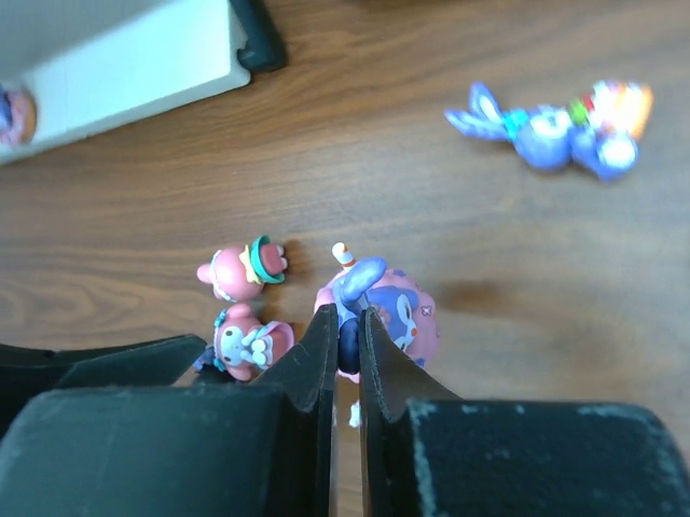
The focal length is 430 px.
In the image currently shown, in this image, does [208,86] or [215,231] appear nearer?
[208,86]

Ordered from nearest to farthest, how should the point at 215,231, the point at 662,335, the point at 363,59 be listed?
the point at 662,335
the point at 363,59
the point at 215,231

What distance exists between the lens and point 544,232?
242 millimetres

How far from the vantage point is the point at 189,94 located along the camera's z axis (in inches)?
13.81

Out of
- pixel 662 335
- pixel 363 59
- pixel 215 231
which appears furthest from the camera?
pixel 215 231

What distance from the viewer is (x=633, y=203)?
8.69 inches

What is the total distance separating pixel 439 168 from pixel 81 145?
1.344ft

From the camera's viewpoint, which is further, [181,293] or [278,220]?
[181,293]

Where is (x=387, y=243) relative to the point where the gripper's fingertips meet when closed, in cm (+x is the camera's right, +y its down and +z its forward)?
(2.5, -3.2, 14.0)

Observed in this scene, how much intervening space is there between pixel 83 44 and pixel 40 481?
507 millimetres

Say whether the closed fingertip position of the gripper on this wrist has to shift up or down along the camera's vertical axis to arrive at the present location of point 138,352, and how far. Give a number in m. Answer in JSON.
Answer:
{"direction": "down", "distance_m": 0.032}

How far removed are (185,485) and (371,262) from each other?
11.0cm

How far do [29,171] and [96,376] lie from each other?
1.387 ft

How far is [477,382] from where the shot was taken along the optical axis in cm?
26.4

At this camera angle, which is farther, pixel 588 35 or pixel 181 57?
pixel 181 57

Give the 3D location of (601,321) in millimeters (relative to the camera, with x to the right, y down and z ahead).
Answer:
(135, 31, 230)

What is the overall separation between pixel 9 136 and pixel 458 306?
0.50 meters

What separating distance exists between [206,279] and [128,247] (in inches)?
5.87

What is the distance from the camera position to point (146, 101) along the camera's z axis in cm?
36.6

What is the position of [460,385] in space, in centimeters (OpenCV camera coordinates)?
(6.8, 7.6, 26.8)

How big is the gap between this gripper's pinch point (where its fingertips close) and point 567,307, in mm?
151

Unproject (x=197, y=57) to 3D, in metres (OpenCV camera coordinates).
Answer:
(-0.123, -0.165, 0.333)

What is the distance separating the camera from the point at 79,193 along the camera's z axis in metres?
0.47

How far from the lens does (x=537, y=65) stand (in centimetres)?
24.0

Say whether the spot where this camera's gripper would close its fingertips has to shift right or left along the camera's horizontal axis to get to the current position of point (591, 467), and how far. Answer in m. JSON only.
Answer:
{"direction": "right", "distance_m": 0.019}

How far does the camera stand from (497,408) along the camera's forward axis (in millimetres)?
33

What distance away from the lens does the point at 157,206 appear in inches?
15.86
